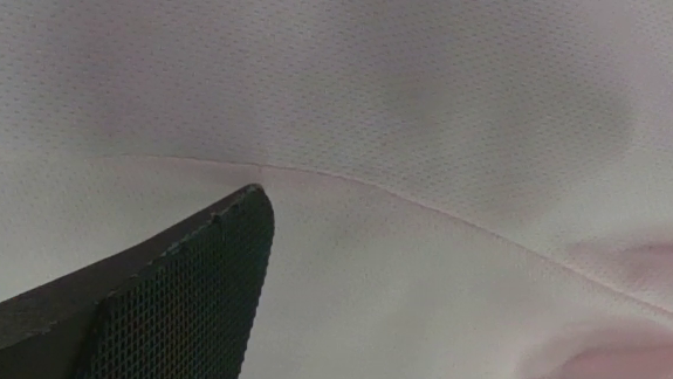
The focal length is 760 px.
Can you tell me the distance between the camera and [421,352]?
0.665ft

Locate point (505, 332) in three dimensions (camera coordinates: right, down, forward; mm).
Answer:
(46, 39, 204)

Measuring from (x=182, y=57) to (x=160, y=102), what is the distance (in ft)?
0.034

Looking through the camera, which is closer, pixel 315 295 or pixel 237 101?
pixel 237 101

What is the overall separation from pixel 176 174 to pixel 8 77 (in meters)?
0.035

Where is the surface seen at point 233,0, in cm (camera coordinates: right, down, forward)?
(-1.9, -3.6, 14.9)

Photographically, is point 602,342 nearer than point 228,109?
No

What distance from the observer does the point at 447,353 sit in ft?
0.671

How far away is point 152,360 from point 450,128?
0.087 meters

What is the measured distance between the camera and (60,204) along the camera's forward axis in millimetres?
167

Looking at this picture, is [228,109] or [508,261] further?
[508,261]

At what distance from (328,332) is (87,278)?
0.095m

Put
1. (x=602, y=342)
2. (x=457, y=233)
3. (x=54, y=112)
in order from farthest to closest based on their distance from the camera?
(x=602, y=342), (x=457, y=233), (x=54, y=112)

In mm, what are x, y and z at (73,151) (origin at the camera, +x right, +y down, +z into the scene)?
(-50, -8, 162)

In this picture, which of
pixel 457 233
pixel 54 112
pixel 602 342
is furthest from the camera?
pixel 602 342

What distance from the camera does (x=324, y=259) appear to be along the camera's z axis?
183mm

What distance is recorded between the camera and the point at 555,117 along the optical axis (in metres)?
0.172

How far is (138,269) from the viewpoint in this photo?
10.8 centimetres

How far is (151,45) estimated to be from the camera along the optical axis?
0.499 ft

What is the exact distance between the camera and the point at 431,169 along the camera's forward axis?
17.5 centimetres

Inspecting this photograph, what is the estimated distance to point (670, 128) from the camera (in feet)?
0.583

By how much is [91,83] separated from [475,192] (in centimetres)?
8.5

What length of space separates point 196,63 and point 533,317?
0.110m
